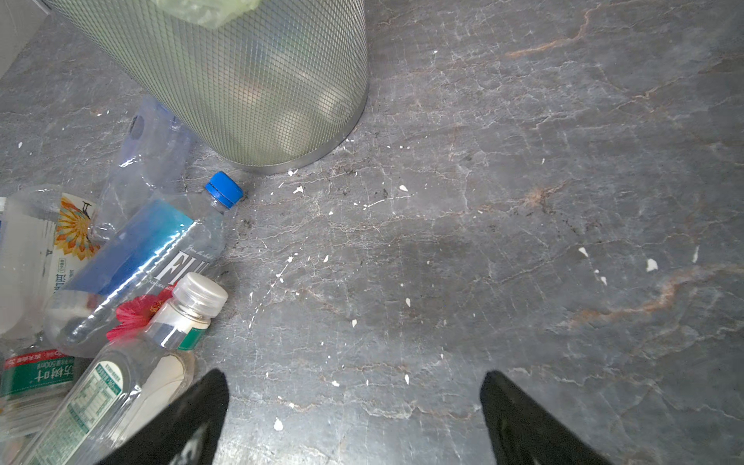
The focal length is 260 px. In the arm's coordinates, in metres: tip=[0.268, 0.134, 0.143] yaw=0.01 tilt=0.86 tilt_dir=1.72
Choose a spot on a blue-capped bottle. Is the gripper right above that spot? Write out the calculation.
Blue-capped bottle: pixel (141, 265)
Going straight down, the gripper lands at: (378, 359)
Gap right in the picture ≈ -0.187 m
Gap up in the picture ≈ 0.068 m
Picture right, in the arm's axes = (cos(yaw), sin(yaw)) = (cos(0.01), sin(0.01)) = (1.000, 0.010)
Picture up, in the arm's axes = (-sin(yaw), cos(yaw)) = (-0.010, 1.000)
Move = gap right * picture right + gap up * picture up = -0.187 * (1.000, 0.010) + 0.068 * (-0.010, 1.000) = (-0.188, 0.066) m
Goal = tip + move = (0.268, 0.134) + (-0.188, 0.066) = (0.080, 0.200) m
Distance to move = sqrt((-0.188)^2 + 0.066^2) = 0.199 m
Lined up (within 0.02 m)? 0.199 >= 0.02, so no
